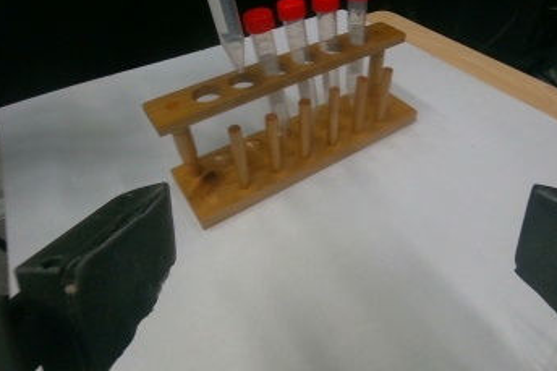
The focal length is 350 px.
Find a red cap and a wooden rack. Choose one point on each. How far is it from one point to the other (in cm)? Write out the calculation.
Red cap: at (327, 4), depth ~ 27.5 cm
Wooden rack: at (227, 179), depth ~ 30.0 cm
Gap in the image plane ~ 16.1 cm
Depth gap = 30.0 - 27.5 = 2.5 cm
Straight-line distance = sqrt(gap in the image plane**2 + depth gap**2) = sqrt(16.1**2 + 2.5**2) = 16.3 cm
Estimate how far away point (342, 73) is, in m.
0.450
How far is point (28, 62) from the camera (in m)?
0.757
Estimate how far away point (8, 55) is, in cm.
74.3
